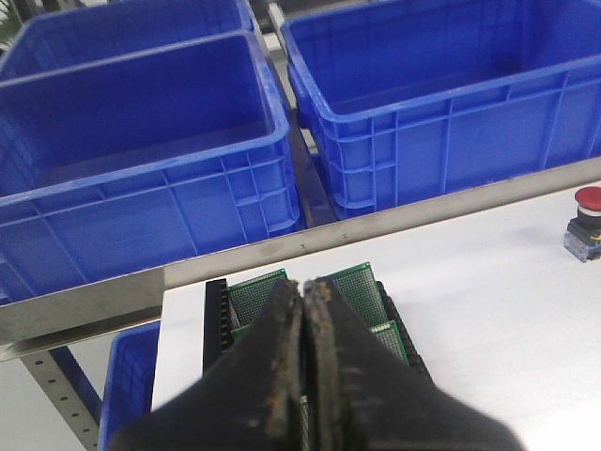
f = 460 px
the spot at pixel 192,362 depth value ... 49.3 centimetres
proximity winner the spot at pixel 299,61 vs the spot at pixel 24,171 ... the spot at pixel 299,61
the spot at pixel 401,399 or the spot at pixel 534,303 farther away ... the spot at pixel 534,303
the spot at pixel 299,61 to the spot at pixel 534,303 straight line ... 40.9 centimetres
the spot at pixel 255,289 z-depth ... 44.8 centimetres
